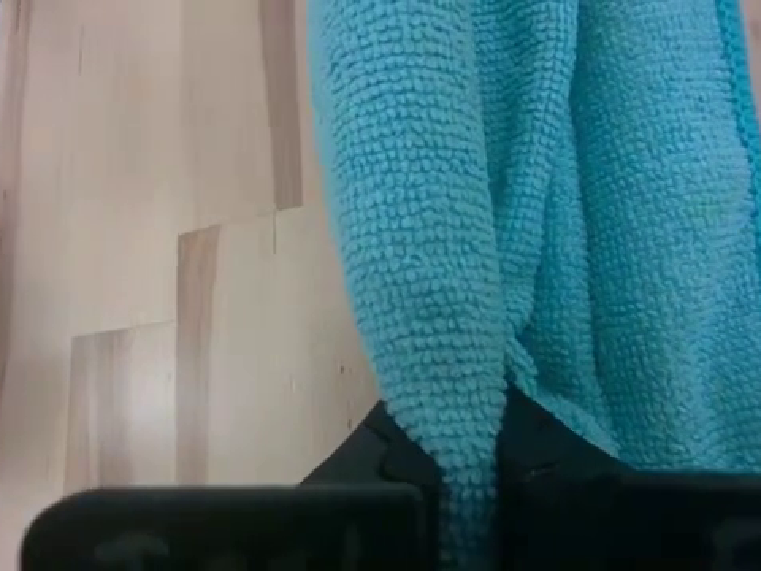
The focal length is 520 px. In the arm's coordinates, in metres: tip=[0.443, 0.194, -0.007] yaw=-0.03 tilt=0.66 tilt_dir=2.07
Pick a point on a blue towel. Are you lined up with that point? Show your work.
Blue towel: at (458, 416)
Where the gripper would land if lowered straight down: (433, 375)
Gap right in the image ≈ 0.012 m
Gap up in the image ≈ -0.007 m
Image right, in the arm's axes = (cos(yaw), sin(yaw)) = (cos(-0.03), sin(-0.03)) = (1.000, -0.030)
Image up, in the arm's axes = (-sin(yaw), cos(yaw)) = (0.030, 1.000)
Move = gap right · image right + gap up · image up = 0.012 · (1.000, -0.030) + (-0.007) · (0.030, 1.000) = (0.012, -0.007) m
New position = tip + move = (0.443, 0.194) + (0.012, -0.007) = (0.455, 0.187) m
Distance to move = √(0.012² + (-0.007)²) = 0.014 m
Lined up (within 0.02 m)? 0.014 < 0.02, so yes
